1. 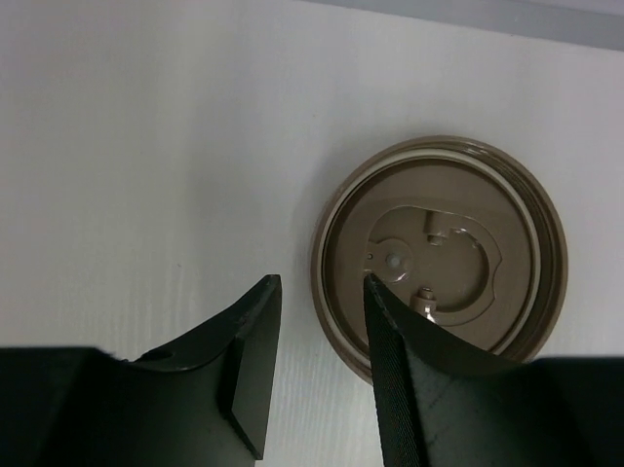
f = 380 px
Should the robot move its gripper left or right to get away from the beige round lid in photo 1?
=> left
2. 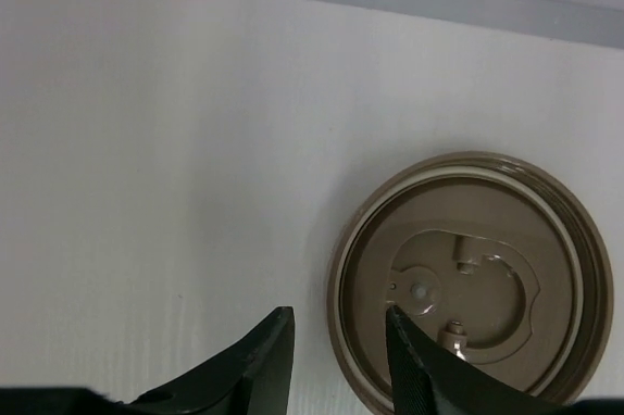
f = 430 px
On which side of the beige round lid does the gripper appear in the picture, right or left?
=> left
